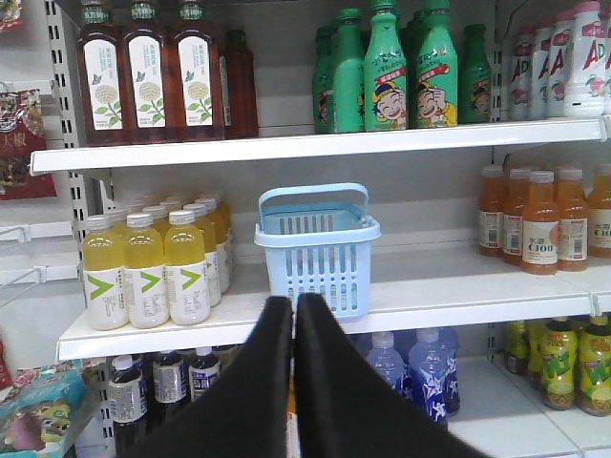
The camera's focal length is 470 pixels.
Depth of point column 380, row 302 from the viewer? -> 82.2 centimeters
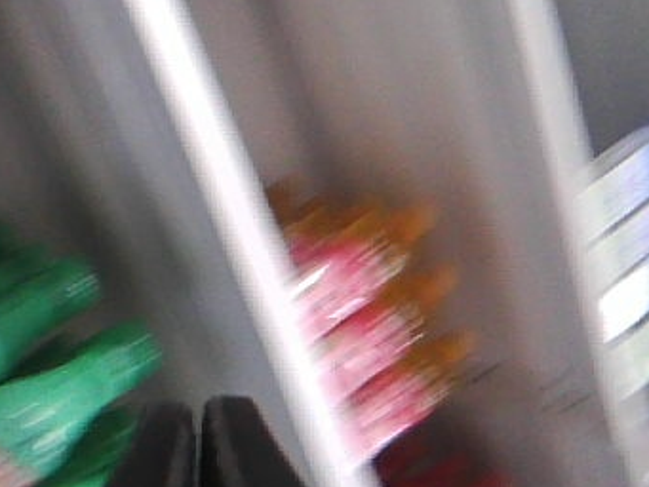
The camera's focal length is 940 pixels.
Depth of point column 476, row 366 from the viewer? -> 84.2 centimeters
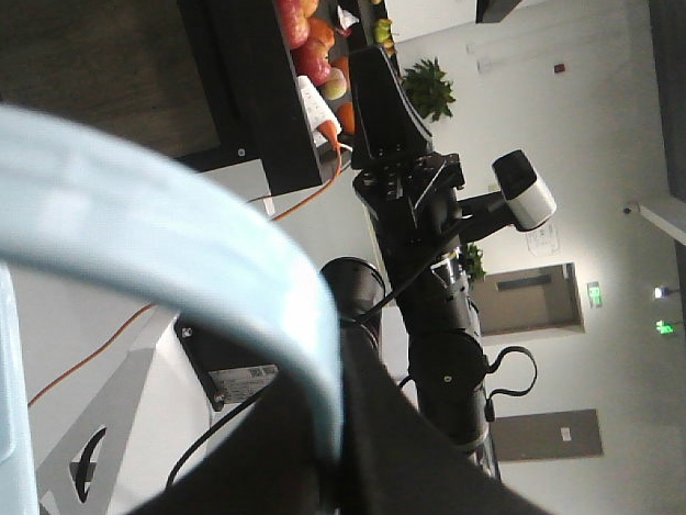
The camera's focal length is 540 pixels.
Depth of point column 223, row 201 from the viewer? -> 7.8 centimeters
